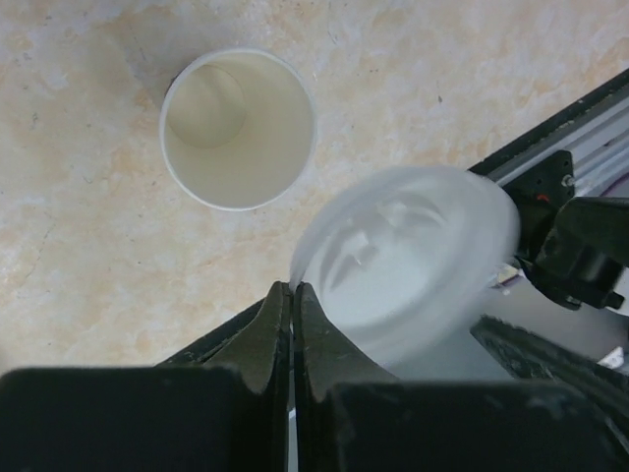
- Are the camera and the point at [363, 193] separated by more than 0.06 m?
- yes
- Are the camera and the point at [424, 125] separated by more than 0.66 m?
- no
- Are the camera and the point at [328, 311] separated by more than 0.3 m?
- no
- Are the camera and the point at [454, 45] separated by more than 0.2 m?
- yes
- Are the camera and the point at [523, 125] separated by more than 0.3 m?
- yes
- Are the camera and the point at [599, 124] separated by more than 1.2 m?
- no
